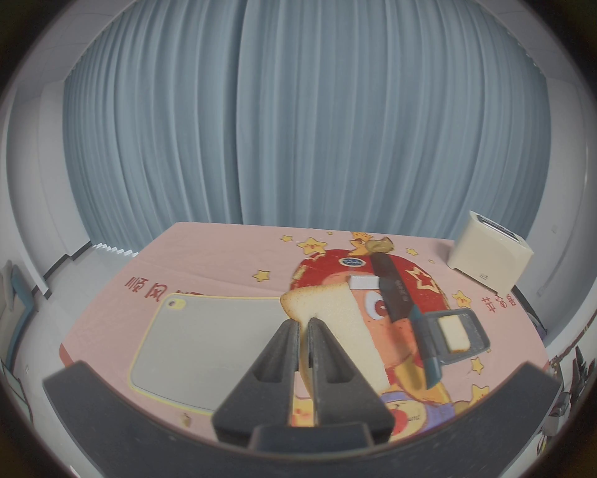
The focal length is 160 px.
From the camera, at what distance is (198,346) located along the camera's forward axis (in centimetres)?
19.8

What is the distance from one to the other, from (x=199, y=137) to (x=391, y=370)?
126.7 centimetres

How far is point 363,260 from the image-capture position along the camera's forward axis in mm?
402

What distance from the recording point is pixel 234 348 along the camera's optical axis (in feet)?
0.678

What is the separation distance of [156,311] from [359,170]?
1.043m

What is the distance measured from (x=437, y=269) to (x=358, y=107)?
2.783 ft

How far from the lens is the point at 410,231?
1.061m

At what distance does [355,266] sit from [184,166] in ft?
3.990

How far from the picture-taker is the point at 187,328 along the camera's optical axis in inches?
8.68

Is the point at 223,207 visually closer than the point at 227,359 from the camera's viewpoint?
No

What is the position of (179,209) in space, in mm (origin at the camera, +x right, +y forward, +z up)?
(-953, 1110, 237)

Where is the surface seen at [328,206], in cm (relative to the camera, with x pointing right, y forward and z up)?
(19.1, 101.0, 20.9)

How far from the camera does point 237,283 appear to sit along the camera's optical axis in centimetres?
32.3

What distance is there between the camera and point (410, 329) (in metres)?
0.231

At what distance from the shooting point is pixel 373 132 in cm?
74.4

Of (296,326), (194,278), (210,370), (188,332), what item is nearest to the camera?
(296,326)

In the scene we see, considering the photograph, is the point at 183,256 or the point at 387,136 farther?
the point at 387,136

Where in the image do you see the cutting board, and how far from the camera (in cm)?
(205,349), 19.7 cm
